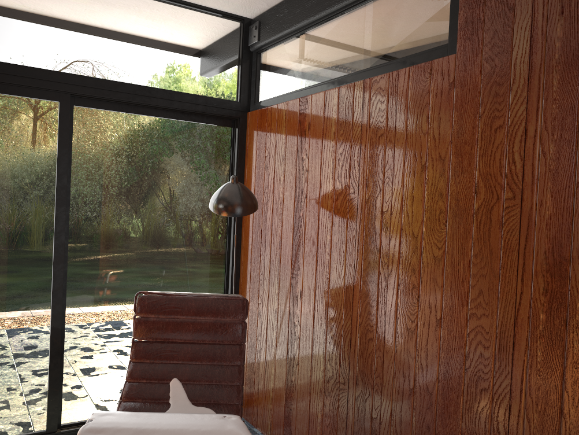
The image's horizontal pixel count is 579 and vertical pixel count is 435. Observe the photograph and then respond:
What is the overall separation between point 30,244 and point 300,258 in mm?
1445

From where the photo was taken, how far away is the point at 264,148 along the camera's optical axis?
3.15 metres

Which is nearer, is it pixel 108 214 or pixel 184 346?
pixel 184 346

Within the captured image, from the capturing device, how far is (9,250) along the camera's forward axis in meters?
2.68

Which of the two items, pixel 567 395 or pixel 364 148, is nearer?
pixel 567 395

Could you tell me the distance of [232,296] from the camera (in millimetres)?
2730

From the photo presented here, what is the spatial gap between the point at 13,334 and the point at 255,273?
1369 millimetres

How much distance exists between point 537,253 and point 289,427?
5.78ft

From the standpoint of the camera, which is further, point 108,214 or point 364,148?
point 108,214

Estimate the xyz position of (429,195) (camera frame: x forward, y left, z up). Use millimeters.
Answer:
(2018, -551, 87)

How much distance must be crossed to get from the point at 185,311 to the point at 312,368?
2.36 feet

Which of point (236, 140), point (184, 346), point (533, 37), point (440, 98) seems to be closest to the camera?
point (533, 37)

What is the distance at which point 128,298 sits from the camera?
10.0 feet

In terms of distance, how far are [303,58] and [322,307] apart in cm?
138

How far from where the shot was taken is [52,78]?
2734 mm

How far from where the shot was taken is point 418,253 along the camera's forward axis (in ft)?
6.75

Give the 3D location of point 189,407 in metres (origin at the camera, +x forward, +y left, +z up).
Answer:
(2.38, 0.47, -0.88)

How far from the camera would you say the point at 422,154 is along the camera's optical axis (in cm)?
206

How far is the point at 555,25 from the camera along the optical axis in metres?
1.61

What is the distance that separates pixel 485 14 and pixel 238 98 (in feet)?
5.99

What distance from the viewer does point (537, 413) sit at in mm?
1615

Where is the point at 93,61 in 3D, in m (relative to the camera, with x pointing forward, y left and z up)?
(2.86, 1.09, 0.87)

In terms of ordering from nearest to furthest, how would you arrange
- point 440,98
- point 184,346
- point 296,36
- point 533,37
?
point 533,37, point 440,98, point 184,346, point 296,36
